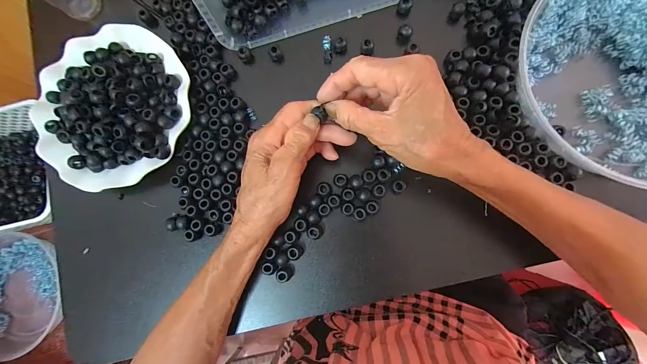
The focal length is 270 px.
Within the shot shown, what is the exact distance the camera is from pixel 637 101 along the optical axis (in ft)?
0.867

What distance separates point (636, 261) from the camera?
0.595ft

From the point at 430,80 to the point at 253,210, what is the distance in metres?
0.163

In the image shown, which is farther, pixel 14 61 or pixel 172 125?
pixel 14 61

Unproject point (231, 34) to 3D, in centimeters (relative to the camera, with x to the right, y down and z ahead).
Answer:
(-10.2, -16.5, 30.3)

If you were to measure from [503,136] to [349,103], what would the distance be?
0.550 feet

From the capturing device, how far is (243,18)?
0.977 feet

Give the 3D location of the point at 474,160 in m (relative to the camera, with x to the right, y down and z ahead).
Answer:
(0.104, -0.015, 0.187)

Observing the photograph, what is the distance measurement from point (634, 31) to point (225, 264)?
441 mm

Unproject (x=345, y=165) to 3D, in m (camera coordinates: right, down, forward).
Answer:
(0.026, -0.019, 0.310)

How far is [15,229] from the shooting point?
0.498 metres

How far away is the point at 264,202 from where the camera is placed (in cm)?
22.0

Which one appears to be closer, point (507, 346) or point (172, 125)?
point (172, 125)

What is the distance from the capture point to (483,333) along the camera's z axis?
0.348 meters

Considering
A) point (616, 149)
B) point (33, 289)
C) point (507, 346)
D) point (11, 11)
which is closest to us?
point (616, 149)

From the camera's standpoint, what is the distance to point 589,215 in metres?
0.183

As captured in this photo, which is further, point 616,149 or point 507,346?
point 507,346

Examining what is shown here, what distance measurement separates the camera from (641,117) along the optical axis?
10.22 inches

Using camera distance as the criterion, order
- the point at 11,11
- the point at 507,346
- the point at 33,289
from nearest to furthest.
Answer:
the point at 507,346 → the point at 11,11 → the point at 33,289

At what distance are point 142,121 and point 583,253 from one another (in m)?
0.404

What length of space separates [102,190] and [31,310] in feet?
1.743

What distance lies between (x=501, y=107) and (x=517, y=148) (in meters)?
0.044

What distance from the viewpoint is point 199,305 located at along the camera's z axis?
242mm
